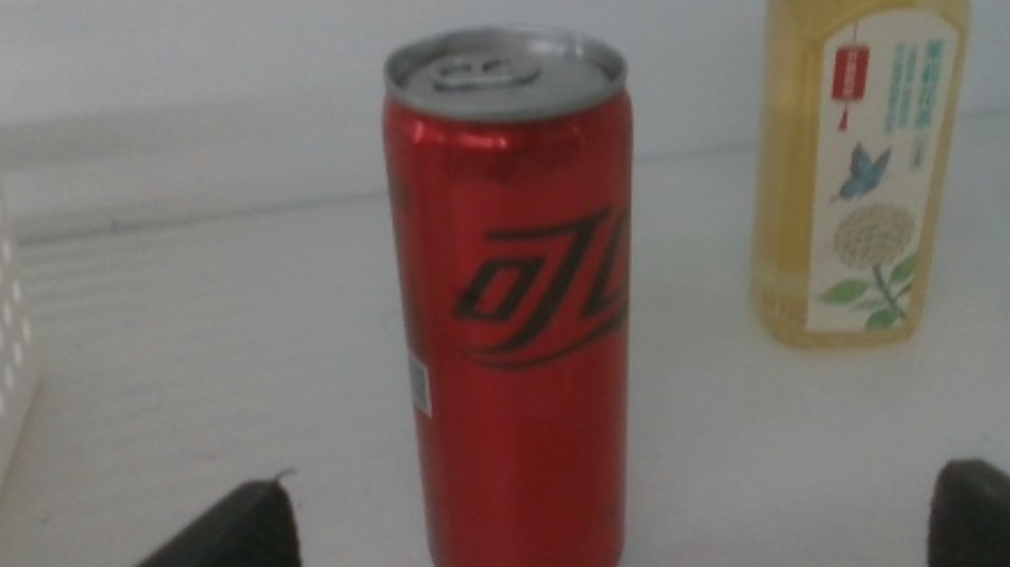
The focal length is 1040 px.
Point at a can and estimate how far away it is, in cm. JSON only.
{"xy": [508, 109], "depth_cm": 20.7}
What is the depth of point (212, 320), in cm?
42.3
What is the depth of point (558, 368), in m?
0.241
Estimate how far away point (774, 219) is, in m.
0.369
